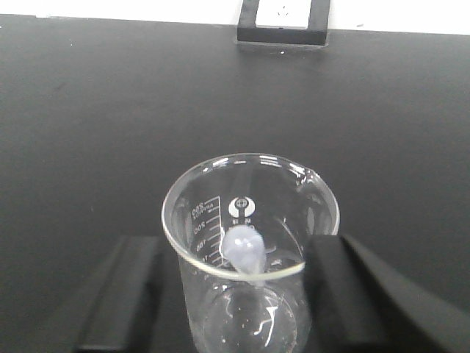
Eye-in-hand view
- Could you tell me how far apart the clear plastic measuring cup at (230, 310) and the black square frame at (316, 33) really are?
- Approximately 52.4 cm.
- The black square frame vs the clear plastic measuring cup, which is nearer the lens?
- The clear plastic measuring cup, it seems.
